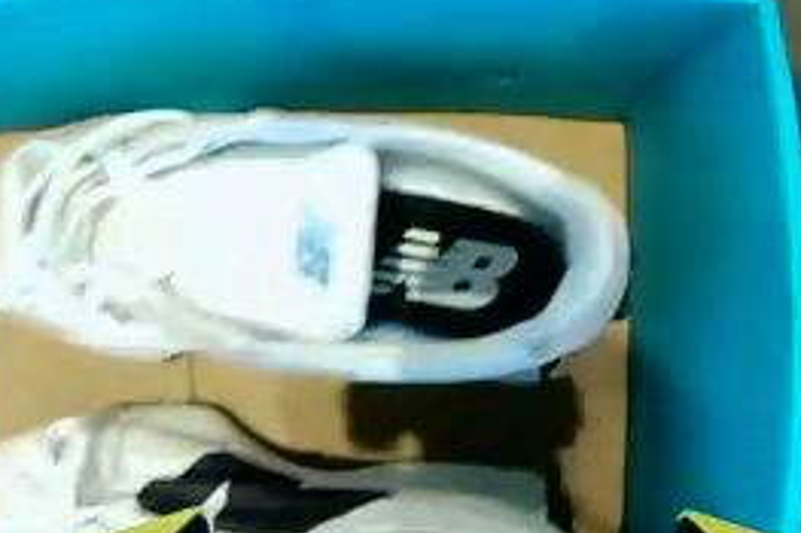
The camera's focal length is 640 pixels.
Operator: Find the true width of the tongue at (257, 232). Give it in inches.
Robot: Something like 2.0 in.
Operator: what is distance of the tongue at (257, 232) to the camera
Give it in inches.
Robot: Around 7.1 in.
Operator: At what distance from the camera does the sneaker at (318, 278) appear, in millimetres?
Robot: Roughly 180 mm.
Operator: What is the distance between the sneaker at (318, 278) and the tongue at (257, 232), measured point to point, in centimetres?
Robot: Estimated: 2.3 cm.
